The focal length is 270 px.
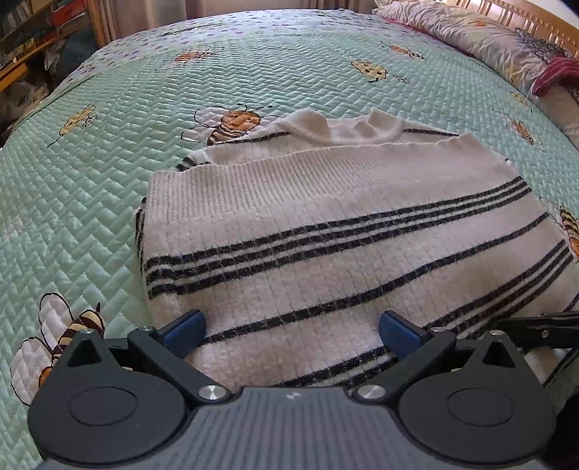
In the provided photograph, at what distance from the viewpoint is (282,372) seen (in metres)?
0.126

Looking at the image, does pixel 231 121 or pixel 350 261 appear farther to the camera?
pixel 231 121

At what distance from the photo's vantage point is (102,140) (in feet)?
0.978

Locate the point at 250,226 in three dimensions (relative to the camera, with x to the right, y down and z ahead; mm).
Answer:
(-28, -14, 177)

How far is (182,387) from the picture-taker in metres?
0.062

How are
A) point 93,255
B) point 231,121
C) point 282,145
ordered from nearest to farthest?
point 93,255 → point 282,145 → point 231,121

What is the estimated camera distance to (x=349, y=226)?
0.178m

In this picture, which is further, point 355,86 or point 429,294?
point 355,86

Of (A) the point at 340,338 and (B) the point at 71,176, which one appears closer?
(A) the point at 340,338

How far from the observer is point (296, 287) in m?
0.153

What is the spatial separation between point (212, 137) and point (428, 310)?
27.7cm

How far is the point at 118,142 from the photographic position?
0.955 ft

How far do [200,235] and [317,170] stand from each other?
11.2 centimetres

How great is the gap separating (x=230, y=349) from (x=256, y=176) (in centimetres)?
14.0

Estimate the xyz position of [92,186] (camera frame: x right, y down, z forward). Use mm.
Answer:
(-235, -72, 245)

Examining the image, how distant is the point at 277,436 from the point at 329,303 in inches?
4.13

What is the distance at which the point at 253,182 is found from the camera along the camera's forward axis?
8.23 inches

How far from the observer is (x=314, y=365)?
0.130 metres

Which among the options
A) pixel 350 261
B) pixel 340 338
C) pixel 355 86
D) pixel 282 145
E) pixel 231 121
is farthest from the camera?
pixel 355 86

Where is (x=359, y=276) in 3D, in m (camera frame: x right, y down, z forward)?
(0.040, 0.017, 0.157)

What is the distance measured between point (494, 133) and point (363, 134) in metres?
0.293

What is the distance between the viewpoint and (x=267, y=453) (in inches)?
1.62

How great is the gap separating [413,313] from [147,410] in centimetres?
14.4
